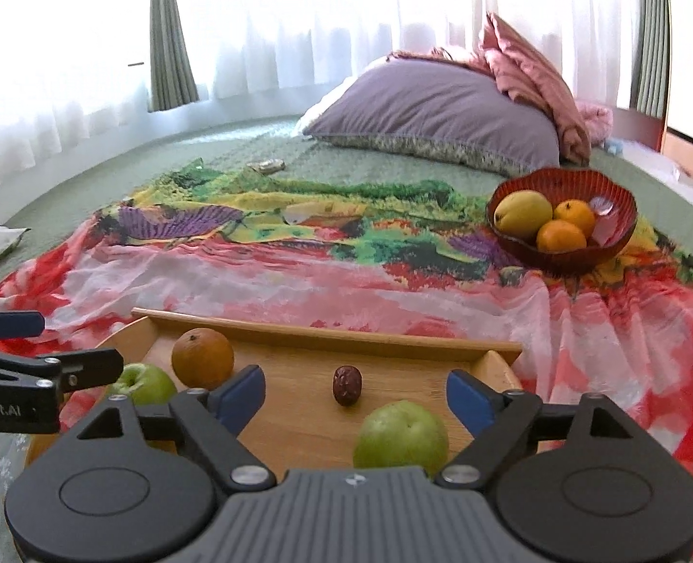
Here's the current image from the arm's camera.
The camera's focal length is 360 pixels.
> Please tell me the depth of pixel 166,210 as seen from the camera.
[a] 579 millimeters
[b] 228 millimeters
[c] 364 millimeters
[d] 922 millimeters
[a] 579 millimeters
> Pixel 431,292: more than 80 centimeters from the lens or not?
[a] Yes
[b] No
[b] No
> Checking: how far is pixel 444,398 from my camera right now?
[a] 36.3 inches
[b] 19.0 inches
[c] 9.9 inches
[c] 9.9 inches
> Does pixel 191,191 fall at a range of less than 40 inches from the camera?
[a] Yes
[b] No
[a] Yes
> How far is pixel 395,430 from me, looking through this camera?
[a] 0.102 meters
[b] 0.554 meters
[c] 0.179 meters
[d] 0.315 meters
[c] 0.179 meters
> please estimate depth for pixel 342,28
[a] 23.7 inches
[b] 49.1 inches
[b] 49.1 inches
